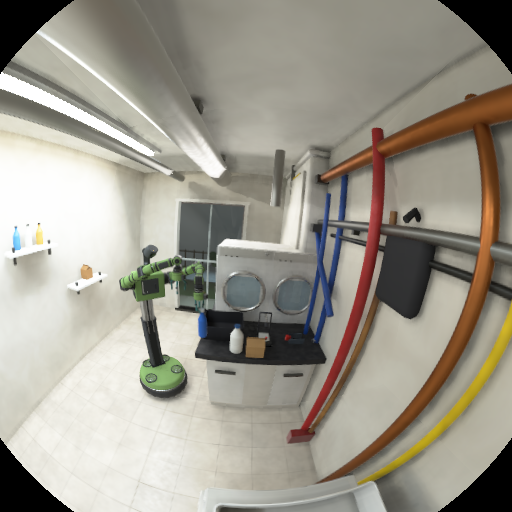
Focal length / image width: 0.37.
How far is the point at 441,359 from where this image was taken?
326 mm

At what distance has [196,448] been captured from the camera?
992mm

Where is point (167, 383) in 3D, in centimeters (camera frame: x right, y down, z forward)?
(-92.2, 132.8, 150.8)

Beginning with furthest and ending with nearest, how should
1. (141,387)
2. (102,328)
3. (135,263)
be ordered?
(135,263) → (102,328) → (141,387)

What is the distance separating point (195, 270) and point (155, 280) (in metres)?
0.371

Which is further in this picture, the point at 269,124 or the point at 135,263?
the point at 135,263

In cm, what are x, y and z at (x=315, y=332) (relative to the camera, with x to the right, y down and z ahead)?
(58.1, 74.8, 168.5)

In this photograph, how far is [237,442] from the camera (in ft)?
3.713

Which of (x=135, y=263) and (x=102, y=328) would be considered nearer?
(x=102, y=328)

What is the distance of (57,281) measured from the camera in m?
1.293

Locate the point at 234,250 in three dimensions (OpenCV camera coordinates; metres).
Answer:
(-0.195, -0.050, 1.710)

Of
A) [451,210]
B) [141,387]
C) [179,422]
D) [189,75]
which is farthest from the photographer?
[141,387]

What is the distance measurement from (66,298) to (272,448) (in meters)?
2.771

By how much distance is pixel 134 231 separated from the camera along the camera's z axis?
9.921 feet

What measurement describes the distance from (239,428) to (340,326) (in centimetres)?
140.6

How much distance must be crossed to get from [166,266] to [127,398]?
169.7 centimetres

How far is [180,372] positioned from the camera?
67.27 inches

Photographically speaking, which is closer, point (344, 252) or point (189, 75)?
point (189, 75)

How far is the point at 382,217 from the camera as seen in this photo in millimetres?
785

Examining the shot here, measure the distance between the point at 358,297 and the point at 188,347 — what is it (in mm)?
2501

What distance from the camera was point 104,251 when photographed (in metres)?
2.211

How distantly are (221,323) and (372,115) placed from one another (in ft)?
6.983

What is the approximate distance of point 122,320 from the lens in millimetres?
2687
